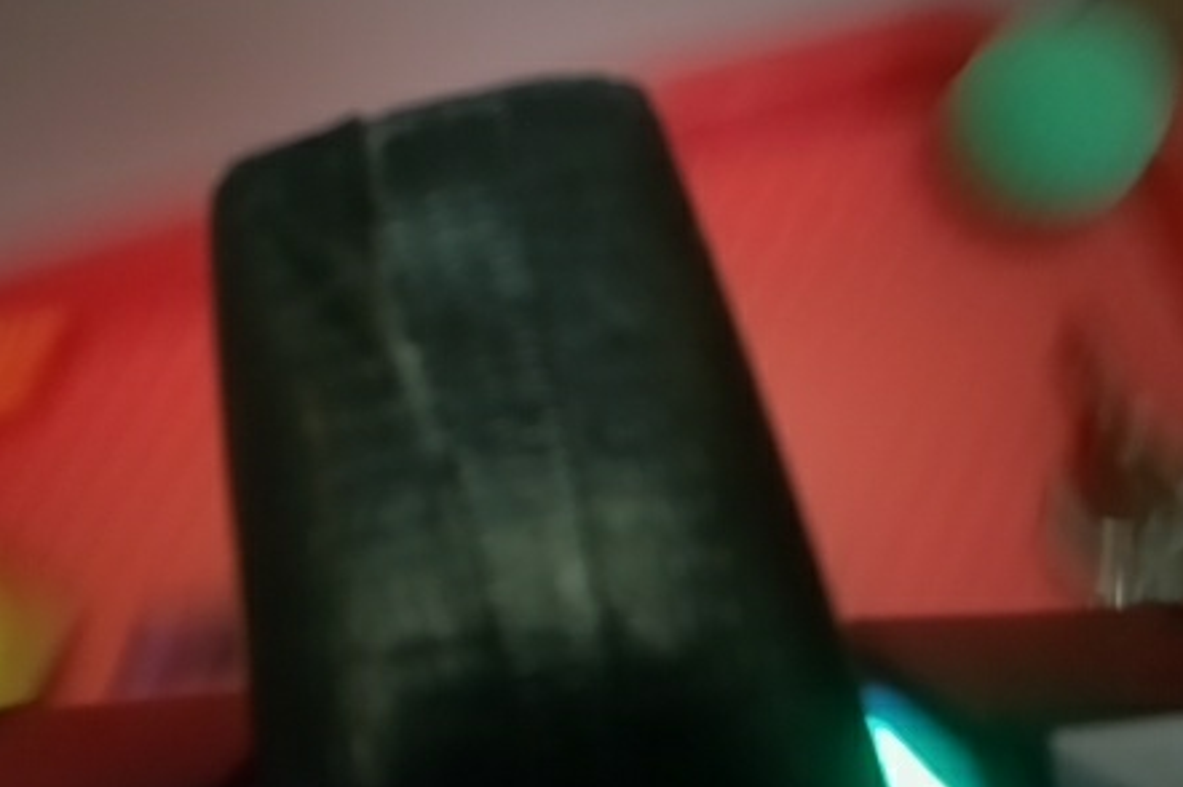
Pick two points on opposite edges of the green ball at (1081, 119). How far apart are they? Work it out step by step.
Actual size: about 4.0 cm
Edges: (997, 35), (1139, 177)
Apparent size = sqrt((1139 - 997)^2 + (177 - 35)^2) = 201 px
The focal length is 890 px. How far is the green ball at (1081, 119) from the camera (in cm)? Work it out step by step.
Depth = focal length * actual size / apparent size = 890 * 4.0 / 201 = 17.7 cm
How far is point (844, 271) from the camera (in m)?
0.193
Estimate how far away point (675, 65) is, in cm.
18.5
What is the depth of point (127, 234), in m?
0.185
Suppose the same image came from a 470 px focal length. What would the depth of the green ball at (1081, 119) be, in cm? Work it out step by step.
Depth = focal length * actual size / apparent size = 470 * 4.0 / 201 = 9.4 cm
